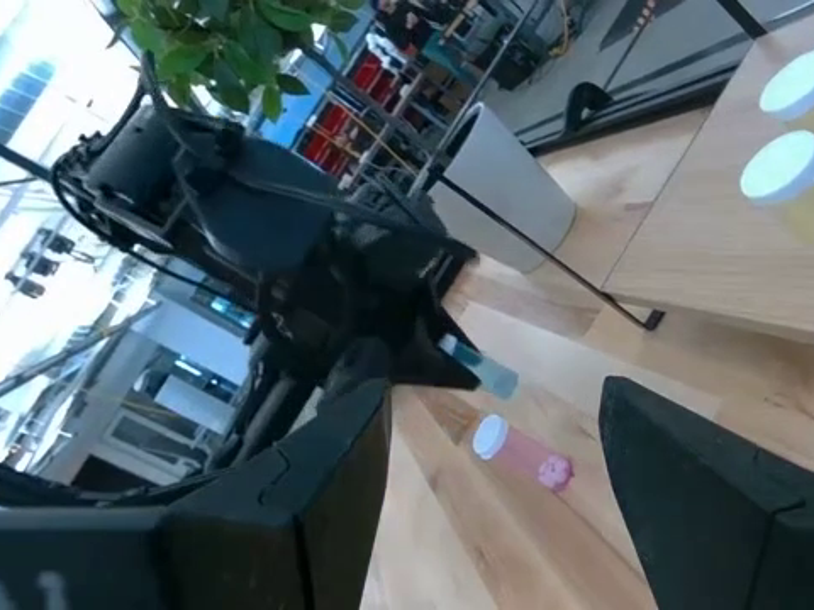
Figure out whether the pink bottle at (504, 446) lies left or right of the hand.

right

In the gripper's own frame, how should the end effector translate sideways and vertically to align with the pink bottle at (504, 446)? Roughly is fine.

2 cm right and 14 cm down

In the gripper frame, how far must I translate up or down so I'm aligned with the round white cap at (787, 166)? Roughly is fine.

4 cm up

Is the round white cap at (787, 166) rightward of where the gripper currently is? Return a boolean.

true

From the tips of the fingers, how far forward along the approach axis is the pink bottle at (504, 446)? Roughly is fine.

19 cm

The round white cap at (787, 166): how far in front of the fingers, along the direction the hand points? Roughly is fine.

9 cm

